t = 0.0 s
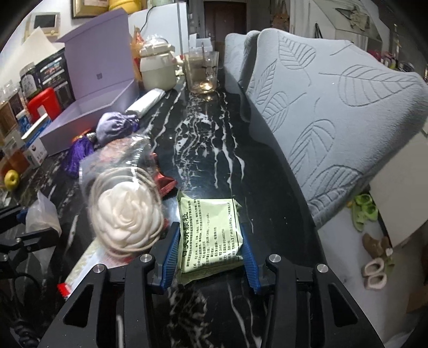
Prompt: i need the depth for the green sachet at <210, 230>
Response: The camera depth at the green sachet at <210, 230> is 11.1 cm.

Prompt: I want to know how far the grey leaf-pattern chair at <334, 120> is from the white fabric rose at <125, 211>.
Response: From the grey leaf-pattern chair at <334, 120> to the white fabric rose at <125, 211> it is 26.9 cm.

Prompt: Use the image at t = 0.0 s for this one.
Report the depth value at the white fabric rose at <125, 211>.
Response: Measured from the camera, the white fabric rose at <125, 211> is 11.9 cm away.

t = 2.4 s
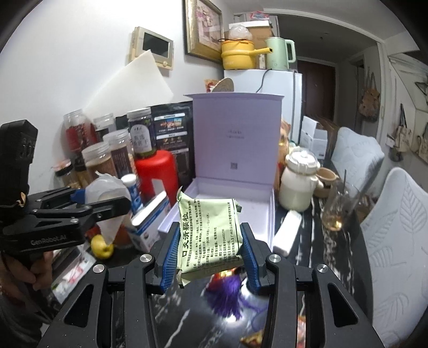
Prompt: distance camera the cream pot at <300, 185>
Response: The cream pot at <300, 185> appears at a camera distance of 35.5 cm.

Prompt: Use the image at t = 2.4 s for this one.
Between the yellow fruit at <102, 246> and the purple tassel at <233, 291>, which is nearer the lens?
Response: Weighing the purple tassel at <233, 291> against the yellow fruit at <102, 246> for camera distance, the nearer is the purple tassel.

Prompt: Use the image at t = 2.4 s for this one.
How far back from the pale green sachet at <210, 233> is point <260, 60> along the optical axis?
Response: Relative to the camera, point <260, 60> is deeper than the pale green sachet at <210, 233> by 80.8 cm.

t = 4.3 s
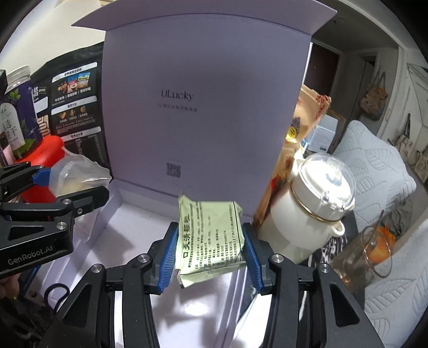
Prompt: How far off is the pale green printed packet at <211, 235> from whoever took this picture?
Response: In camera coordinates, the pale green printed packet at <211, 235> has a depth of 10.8 cm.

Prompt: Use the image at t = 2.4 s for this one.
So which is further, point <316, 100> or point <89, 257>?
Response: Between point <316, 100> and point <89, 257>, the one lying at greater depth is point <316, 100>.

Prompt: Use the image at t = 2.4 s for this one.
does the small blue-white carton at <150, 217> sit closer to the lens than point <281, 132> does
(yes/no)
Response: yes

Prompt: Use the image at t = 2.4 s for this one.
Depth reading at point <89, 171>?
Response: Along the camera's viewing axis, point <89, 171> is 24.9 cm out.

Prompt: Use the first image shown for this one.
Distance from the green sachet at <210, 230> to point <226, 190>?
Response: Between point <226, 190> and the green sachet at <210, 230>, the distance is 7.0 cm.

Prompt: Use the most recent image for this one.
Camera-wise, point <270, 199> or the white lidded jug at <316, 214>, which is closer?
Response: Out of point <270, 199> and the white lidded jug at <316, 214>, closest to the camera is the white lidded jug at <316, 214>.

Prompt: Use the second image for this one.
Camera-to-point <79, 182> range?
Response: In camera coordinates, point <79, 182> has a depth of 34.0 cm.

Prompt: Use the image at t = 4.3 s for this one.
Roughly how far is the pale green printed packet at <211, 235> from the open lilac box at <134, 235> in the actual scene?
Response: The direct distance between the pale green printed packet at <211, 235> and the open lilac box at <134, 235> works out to 17.4 cm.

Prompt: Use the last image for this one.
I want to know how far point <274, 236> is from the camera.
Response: Point <274, 236> lies at roughly 19.2 cm from the camera.

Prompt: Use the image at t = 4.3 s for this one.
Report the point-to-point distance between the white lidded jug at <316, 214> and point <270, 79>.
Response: A straight line from the white lidded jug at <316, 214> to point <270, 79> would be 13.6 cm long.

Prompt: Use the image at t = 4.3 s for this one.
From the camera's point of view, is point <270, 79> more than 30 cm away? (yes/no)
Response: no

